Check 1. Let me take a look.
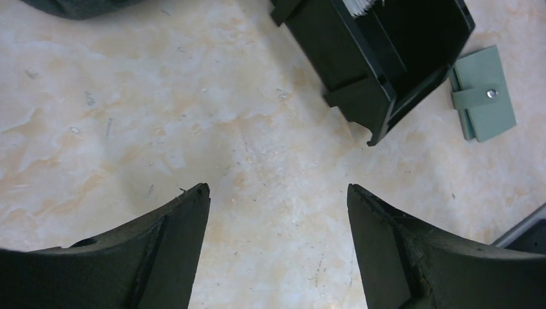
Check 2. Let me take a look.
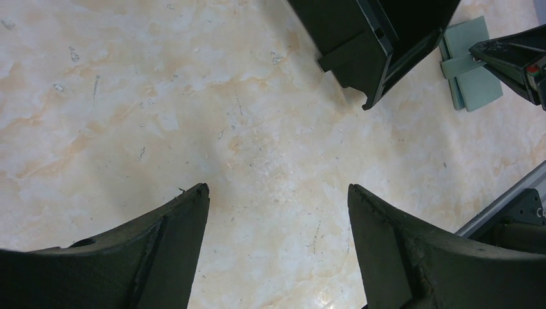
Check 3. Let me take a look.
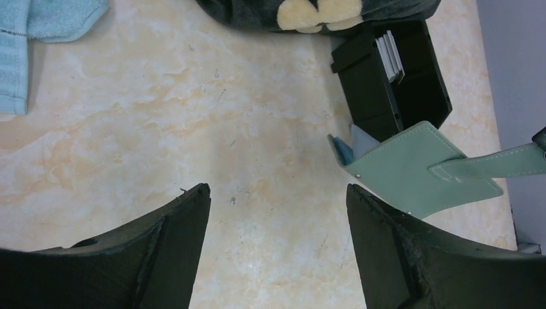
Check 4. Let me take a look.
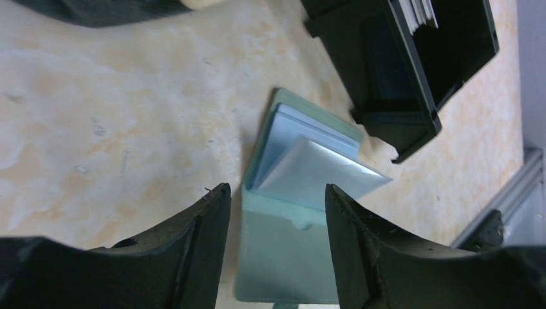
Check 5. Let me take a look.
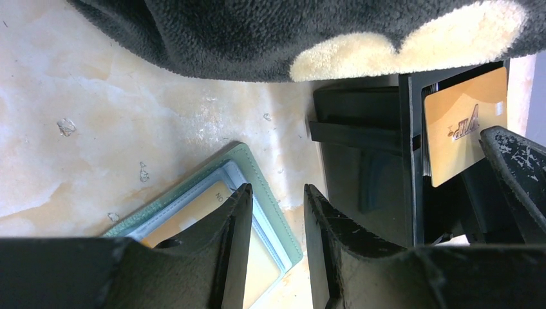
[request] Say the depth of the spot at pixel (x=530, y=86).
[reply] 45.3 cm
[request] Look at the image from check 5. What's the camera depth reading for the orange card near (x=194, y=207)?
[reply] 14.7 cm
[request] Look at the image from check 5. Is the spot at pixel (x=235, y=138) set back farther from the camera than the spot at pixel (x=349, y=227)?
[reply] Yes
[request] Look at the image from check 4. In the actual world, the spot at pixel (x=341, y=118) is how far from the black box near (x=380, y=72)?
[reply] 6.3 cm
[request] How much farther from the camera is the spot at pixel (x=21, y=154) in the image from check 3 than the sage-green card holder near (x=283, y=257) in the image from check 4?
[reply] 3.3 cm
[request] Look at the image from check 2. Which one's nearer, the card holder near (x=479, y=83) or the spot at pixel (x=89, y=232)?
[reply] The spot at pixel (x=89, y=232)
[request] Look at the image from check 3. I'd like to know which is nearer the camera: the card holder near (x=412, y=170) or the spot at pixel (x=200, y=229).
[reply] The spot at pixel (x=200, y=229)
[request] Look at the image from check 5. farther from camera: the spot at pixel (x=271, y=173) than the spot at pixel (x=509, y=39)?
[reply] Yes
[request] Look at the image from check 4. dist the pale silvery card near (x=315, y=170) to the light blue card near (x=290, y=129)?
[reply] 4.6 cm
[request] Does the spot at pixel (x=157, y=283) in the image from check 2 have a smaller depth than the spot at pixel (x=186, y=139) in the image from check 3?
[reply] Yes
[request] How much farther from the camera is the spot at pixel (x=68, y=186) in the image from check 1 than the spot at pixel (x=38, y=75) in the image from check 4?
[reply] 5.8 cm
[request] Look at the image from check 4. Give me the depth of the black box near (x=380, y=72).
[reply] 20.5 cm
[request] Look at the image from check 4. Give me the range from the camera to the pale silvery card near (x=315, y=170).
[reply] 19.1 cm
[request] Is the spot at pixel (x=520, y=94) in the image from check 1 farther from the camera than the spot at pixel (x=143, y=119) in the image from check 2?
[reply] Yes
